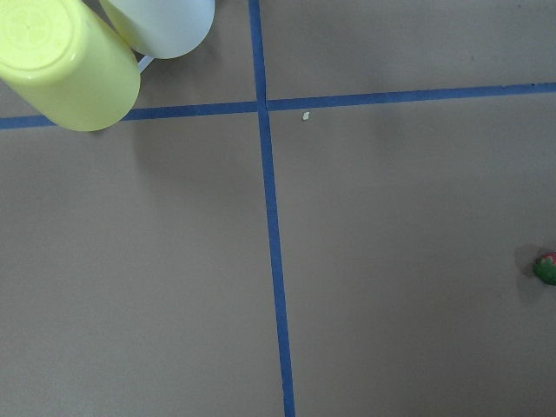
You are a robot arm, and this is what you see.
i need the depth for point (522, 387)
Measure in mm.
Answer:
392 mm
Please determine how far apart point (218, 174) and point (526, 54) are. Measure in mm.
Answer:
320 mm
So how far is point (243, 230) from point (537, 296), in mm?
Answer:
293 mm
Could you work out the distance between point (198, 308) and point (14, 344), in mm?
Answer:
161 mm
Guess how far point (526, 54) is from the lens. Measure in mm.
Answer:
391 mm
